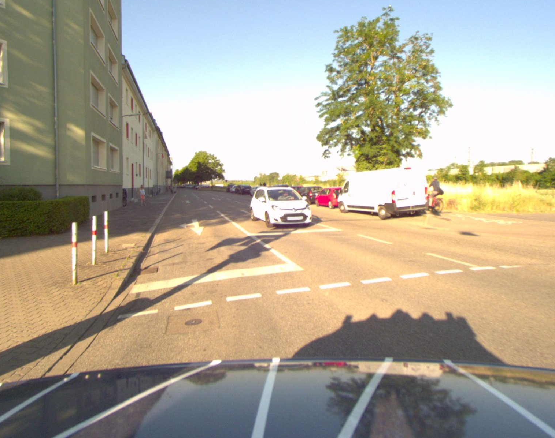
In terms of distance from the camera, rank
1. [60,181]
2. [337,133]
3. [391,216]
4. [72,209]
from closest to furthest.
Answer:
[72,209], [60,181], [391,216], [337,133]

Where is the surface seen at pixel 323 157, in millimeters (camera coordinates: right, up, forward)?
(4455, 5894, 31412)

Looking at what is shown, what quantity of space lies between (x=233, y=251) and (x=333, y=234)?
12.4 feet

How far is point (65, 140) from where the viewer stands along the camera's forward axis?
44.8 feet

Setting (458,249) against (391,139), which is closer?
(458,249)

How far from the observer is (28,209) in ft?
32.7

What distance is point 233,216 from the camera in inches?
688

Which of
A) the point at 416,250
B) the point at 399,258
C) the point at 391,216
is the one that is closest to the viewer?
the point at 399,258

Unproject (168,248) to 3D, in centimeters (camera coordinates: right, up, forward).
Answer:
(-316, -83, 983)

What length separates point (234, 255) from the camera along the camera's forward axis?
26.9 feet

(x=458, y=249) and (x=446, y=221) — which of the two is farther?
(x=446, y=221)

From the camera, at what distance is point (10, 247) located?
30.5 feet

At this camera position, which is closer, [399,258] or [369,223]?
[399,258]

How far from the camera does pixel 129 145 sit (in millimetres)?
28098

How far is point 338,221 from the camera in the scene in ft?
50.8

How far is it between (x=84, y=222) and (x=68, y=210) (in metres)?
2.35

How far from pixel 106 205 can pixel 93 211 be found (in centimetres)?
300

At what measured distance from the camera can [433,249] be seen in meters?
8.58

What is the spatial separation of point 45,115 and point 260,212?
946 cm

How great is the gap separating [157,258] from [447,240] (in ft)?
27.3

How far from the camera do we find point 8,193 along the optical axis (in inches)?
434

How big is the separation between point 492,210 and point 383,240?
35.7ft

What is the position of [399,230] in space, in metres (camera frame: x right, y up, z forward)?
(4.70, -0.42, 12.90)
